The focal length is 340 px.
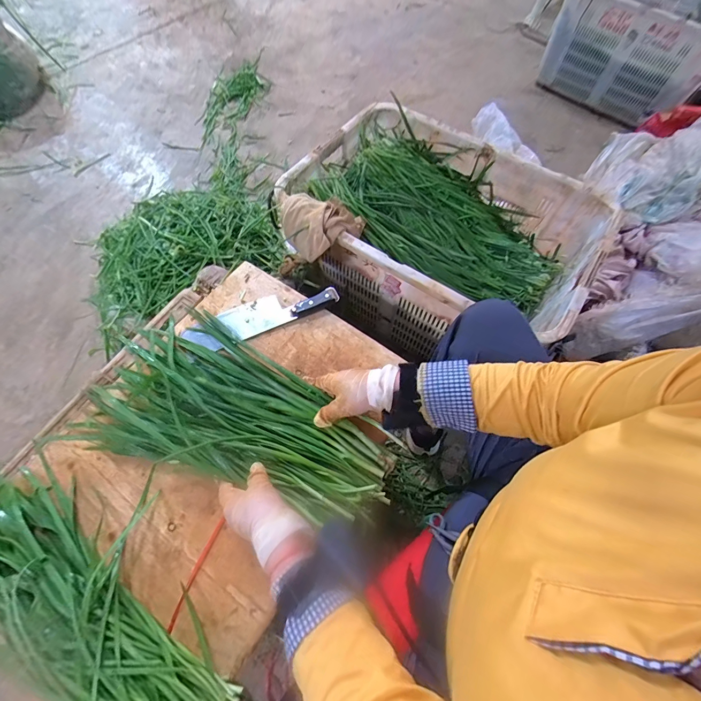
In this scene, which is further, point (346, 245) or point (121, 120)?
point (121, 120)

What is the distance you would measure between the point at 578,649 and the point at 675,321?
97.0 cm

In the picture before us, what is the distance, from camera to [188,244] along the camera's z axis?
0.785 m

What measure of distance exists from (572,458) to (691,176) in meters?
1.389

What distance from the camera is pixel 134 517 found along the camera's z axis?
0.460 meters

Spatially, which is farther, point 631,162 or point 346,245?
point 631,162

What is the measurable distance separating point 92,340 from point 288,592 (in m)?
0.971

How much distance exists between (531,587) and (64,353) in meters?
1.190

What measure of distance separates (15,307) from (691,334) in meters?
1.850

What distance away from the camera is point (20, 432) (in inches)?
33.98

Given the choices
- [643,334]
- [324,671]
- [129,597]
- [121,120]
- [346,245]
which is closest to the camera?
[324,671]

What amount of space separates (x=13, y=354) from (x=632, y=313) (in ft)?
5.554

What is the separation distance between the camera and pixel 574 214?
0.871 meters

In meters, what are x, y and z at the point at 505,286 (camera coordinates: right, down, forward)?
(0.401, -0.166, 0.878)

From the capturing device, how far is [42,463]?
1.608ft

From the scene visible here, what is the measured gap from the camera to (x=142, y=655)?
1.210ft

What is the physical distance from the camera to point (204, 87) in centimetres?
150.7

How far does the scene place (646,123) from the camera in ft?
5.452

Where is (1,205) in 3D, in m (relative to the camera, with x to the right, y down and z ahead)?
(-1.230, -0.512, 1.194)

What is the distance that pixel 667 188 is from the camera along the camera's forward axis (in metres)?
1.082

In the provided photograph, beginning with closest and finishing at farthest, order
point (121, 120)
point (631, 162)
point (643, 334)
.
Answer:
point (643, 334)
point (631, 162)
point (121, 120)

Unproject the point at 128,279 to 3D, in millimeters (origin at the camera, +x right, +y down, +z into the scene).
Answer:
(-506, -162, 771)
